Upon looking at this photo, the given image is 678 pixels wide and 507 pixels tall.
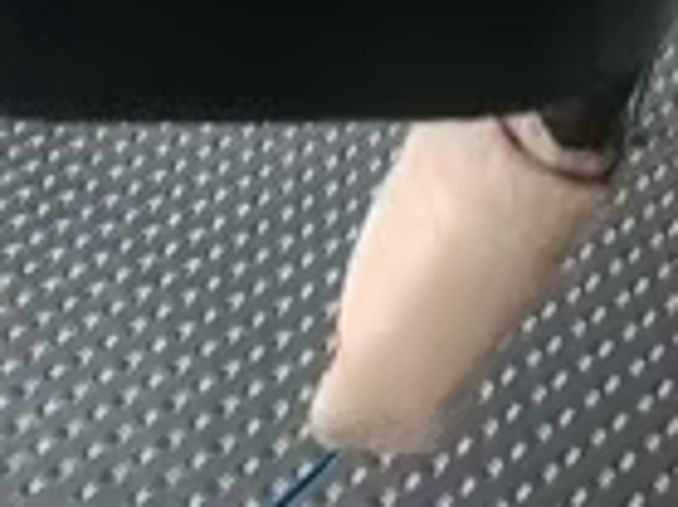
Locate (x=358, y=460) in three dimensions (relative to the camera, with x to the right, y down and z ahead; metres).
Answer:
(0.007, 0.080, 0.579)

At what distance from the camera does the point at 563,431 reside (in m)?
0.604

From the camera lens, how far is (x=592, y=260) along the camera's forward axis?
680 millimetres

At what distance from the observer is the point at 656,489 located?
0.587 metres

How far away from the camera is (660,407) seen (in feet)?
2.032

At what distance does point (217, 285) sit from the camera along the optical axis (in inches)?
25.17

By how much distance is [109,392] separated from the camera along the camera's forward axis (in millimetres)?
591

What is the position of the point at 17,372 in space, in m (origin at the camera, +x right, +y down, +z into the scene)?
(-0.130, 0.049, 0.593)

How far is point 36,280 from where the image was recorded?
2.077 ft

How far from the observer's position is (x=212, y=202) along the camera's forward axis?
679 millimetres

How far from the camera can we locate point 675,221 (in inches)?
27.84

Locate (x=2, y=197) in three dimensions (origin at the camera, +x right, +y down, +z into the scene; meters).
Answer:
(-0.153, -0.026, 0.666)
